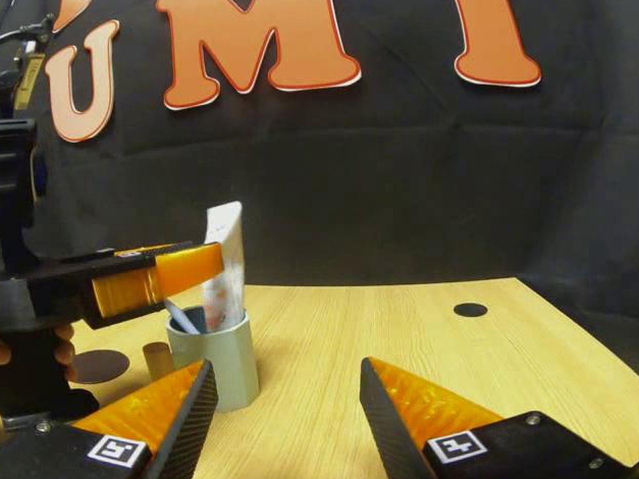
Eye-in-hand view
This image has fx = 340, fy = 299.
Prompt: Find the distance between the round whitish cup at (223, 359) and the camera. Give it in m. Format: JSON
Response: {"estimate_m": 0.218}

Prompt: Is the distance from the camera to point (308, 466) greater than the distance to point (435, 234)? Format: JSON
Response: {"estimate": false}

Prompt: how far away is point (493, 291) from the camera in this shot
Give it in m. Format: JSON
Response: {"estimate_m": 0.428}

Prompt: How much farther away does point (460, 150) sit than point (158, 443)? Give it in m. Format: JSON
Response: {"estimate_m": 0.348}

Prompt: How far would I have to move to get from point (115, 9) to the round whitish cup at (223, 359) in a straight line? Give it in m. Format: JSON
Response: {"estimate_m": 0.684}

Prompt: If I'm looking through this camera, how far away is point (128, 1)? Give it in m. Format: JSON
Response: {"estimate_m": 0.363}

